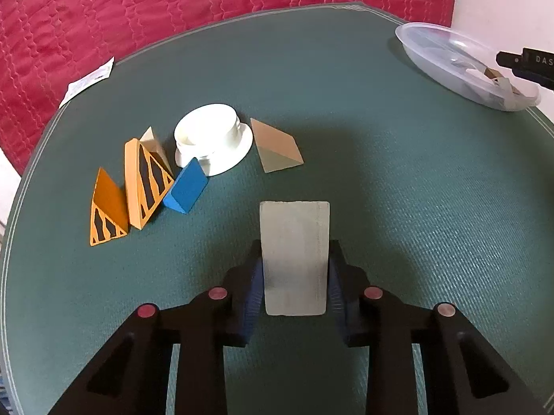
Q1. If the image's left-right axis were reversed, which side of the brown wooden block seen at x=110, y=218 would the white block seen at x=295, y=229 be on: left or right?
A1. left

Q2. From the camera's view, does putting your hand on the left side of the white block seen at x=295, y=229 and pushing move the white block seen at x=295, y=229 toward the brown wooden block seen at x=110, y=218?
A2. no

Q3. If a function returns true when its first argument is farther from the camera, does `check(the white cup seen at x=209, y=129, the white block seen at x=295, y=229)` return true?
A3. yes

